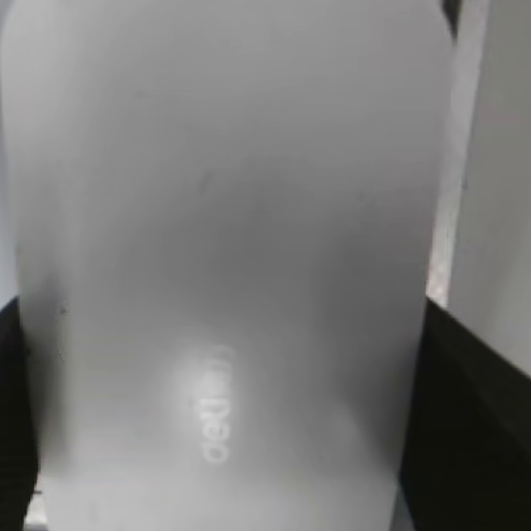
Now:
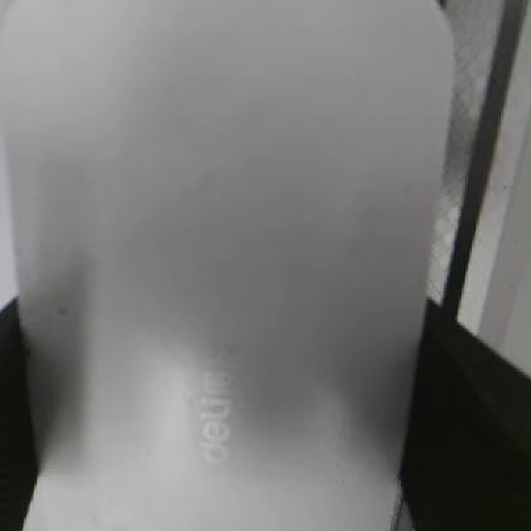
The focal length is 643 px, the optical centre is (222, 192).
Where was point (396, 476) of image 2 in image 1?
on the gripper
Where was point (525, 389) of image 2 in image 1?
on the gripper
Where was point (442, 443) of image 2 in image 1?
on the gripper
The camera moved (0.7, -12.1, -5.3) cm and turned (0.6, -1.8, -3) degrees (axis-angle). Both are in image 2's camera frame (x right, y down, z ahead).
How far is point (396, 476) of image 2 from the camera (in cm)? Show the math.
Match in image 1: it moves with the camera, so can't triangulate
Estimated depth ≈ 10.6 cm
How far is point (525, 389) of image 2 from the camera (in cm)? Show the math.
Match in image 1: it moves with the camera, so can't triangulate
Estimated depth ≈ 8.2 cm
